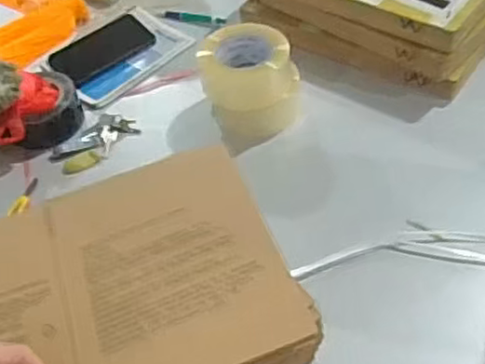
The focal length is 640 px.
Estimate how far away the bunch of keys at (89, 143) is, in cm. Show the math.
Edge pixels: (62, 171), (135, 120)
Actual size ≈ 12.8 cm
Size in the image = √((135 - 62)² + (171 - 120)²) = 89 px
Distance = focal length · actual size / size in the image = 640 · 12.8 / 89 = 92.0 cm
